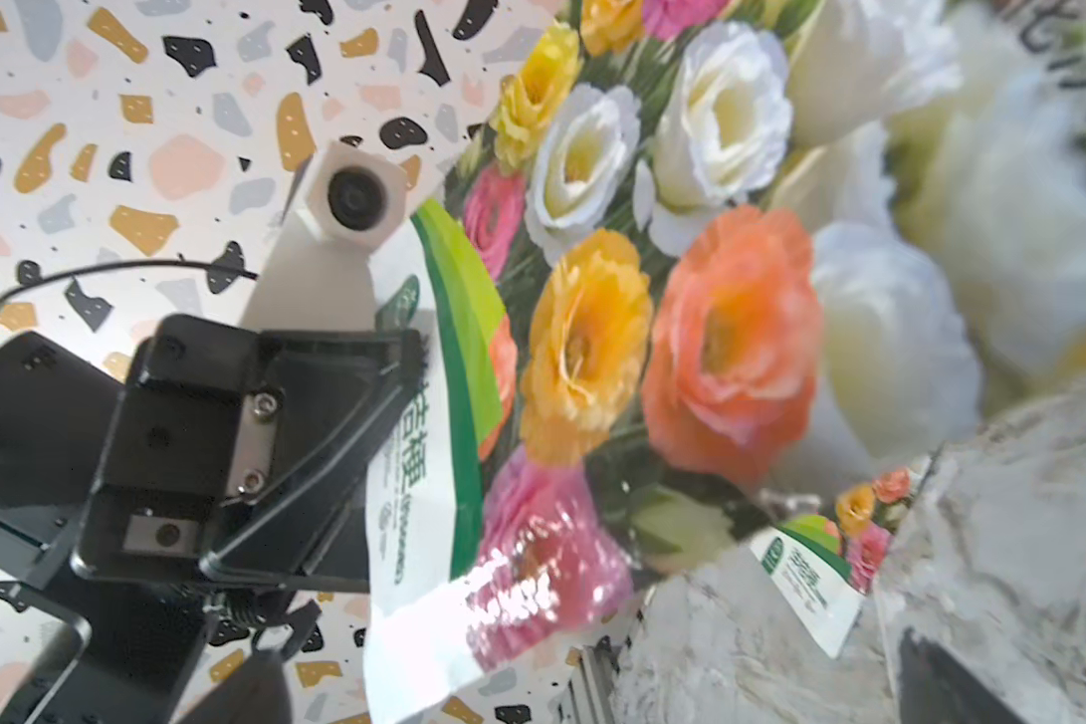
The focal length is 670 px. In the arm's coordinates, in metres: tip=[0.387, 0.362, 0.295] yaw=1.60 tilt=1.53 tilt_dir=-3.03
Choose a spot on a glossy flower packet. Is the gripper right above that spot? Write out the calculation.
Glossy flower packet: pixel (983, 62)
Where the gripper would land: (600, 681)
Gap right in the picture ≈ 0.085 m
Gap up in the picture ≈ 0.014 m
Picture right, in the arm's axes = (cos(yaw), sin(yaw)) = (cos(1.60), sin(1.60)) = (-0.029, 1.000)
Picture up, in the arm's axes = (-sin(yaw), cos(yaw)) = (-1.000, -0.029)
Move = gap right × picture right + gap up × picture up = 0.085 × (-0.029, 1.000) + 0.014 × (-1.000, -0.029) = (-0.016, 0.085) m
Target = tip + move = (0.387, 0.362) + (-0.016, 0.085) = (0.371, 0.447) m
Distance to move = √((-0.016)² + 0.085²) = 0.086 m
Lined up (within 0.02 m)? 0.086 ≥ 0.02, so no
